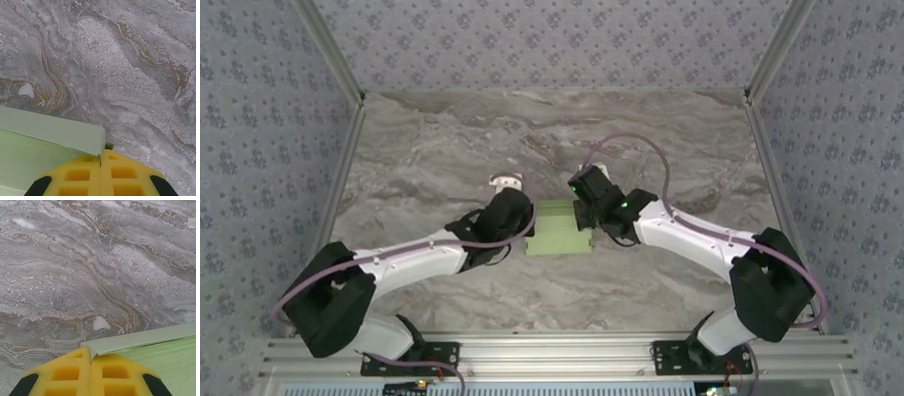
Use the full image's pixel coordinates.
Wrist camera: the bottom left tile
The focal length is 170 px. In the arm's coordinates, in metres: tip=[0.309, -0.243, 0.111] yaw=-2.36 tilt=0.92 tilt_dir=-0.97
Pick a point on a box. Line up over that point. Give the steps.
Box: pixel (170, 362)
Going straight down, the gripper lands at: (70, 365)
Offset right in the picture ≈ 0.057 m
Offset up in the picture ≈ -0.002 m
Picture right, in the arm's axes = (cos(yaw), sin(yaw)) = (cos(-2.36), sin(-2.36)) = (-0.710, -0.704)
Picture up, in the arm's axes = (-sin(yaw), cos(yaw)) = (0.704, -0.710)
Move = offset right * picture right + offset up * picture up = 0.057 * (-0.710, -0.704) + (-0.002) * (0.704, -0.710) = (-0.042, -0.039) m
Target = tip + move = (0.309, -0.243) + (-0.042, -0.039) = (0.267, -0.282) m
Distance to move = sqrt((-0.042)^2 + (-0.039)^2) = 0.057 m
Lined up before the move (within 0.02 m)? 0.057 >= 0.02, so no
